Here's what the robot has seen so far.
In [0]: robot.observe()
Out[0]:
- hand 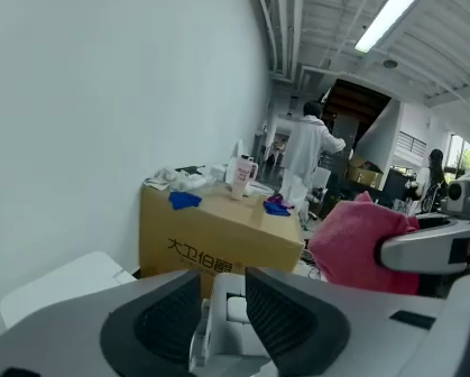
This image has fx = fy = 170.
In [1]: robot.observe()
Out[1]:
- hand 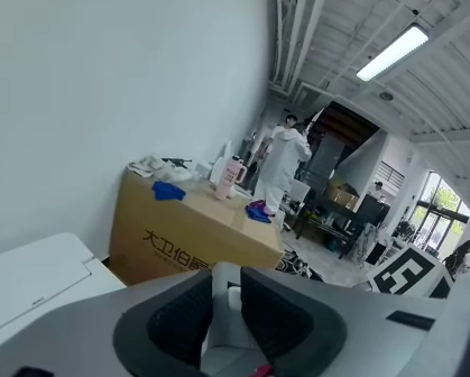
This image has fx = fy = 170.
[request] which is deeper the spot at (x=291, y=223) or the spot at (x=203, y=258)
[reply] The spot at (x=291, y=223).
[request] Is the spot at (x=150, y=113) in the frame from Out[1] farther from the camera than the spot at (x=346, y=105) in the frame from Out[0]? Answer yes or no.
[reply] No.
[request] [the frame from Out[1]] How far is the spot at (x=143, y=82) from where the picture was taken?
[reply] Roughly 0.57 meters.
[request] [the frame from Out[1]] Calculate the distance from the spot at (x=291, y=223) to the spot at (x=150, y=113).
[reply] Roughly 3.06 meters.
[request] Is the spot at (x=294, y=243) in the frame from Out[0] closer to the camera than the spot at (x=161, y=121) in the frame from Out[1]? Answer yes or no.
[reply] Yes.
